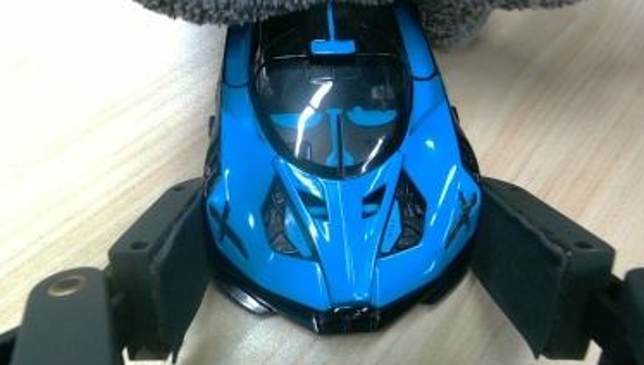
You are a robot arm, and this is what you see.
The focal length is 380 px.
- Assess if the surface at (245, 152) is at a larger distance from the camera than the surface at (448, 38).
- No.
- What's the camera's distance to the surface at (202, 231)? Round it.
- 8cm.
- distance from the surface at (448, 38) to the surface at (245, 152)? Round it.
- 9cm.
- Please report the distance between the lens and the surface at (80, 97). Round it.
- 13cm.
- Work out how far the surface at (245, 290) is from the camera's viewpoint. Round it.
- 8cm.
